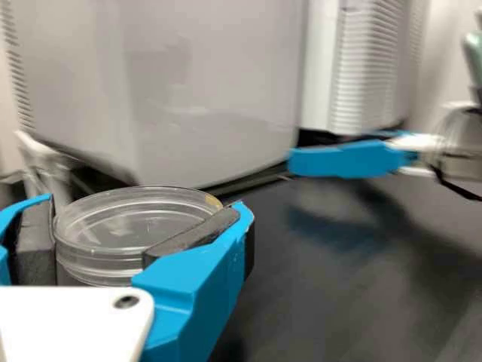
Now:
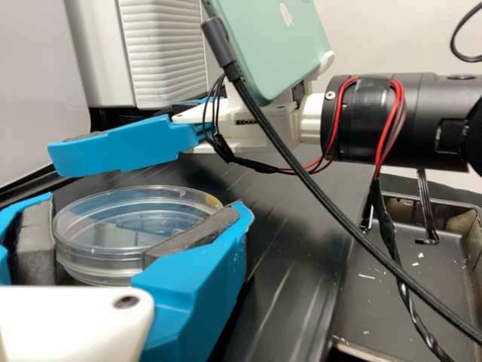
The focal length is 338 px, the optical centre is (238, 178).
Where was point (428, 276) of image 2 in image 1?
out of view
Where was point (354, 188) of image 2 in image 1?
out of view
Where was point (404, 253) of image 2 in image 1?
out of view
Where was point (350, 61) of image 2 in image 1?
out of view
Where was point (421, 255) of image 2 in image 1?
out of view
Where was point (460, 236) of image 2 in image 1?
out of view
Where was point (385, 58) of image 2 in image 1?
out of view
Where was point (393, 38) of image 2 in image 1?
out of view
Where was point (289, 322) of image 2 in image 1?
out of view
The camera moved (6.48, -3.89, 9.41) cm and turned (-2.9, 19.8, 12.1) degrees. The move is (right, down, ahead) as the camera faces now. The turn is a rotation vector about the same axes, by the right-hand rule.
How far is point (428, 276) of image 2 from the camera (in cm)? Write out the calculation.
Same point in image 1: out of view, so can't triangulate
Estimated depth ≈ 34.9 cm
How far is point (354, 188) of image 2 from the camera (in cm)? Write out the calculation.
Same point in image 1: out of view, so can't triangulate
Estimated depth ≈ 24.7 cm
